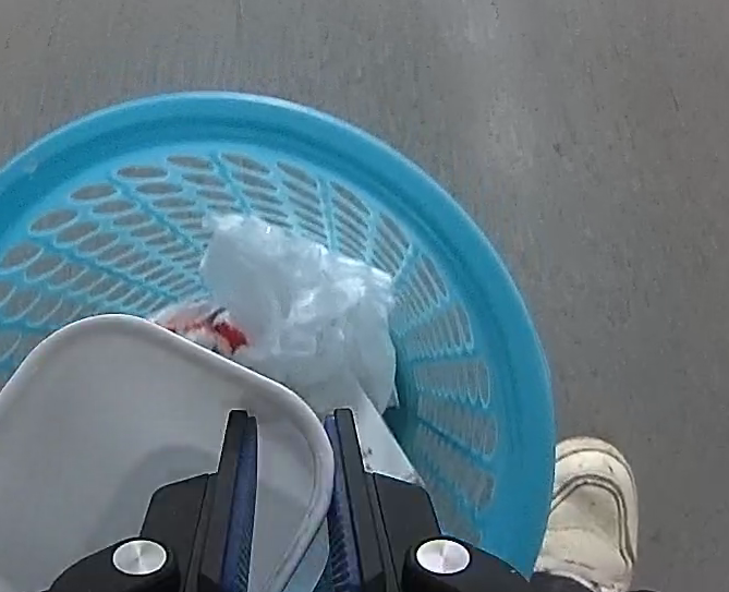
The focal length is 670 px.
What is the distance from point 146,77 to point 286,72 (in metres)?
0.12

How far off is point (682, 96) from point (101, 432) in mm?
522

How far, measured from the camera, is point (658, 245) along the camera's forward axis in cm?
48.3

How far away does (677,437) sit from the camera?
0.47 metres

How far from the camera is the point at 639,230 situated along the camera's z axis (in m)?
0.48

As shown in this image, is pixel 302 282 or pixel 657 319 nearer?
pixel 302 282

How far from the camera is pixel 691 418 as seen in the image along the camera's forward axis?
0.47m

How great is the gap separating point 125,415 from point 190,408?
1.3 cm

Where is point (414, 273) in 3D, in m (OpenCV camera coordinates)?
(0.022, -0.010, 0.298)

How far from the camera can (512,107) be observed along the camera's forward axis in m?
0.50

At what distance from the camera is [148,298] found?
384 millimetres

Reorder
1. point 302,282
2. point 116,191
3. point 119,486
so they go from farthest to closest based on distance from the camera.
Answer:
point 302,282, point 116,191, point 119,486

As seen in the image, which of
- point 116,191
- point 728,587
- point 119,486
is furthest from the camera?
point 728,587

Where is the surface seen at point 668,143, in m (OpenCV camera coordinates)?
(0.245, -0.118, 0.488)

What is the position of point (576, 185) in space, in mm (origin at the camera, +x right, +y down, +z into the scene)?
(163, -82, 489)

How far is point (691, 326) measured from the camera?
0.48 meters

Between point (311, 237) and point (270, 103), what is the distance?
12.9 cm

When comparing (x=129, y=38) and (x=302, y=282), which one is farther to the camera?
(x=129, y=38)

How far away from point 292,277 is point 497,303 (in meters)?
0.13

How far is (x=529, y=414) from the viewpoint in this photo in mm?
232

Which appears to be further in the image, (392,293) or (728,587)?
(728,587)

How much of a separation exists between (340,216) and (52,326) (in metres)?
0.16

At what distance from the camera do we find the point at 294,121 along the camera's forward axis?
24.0cm
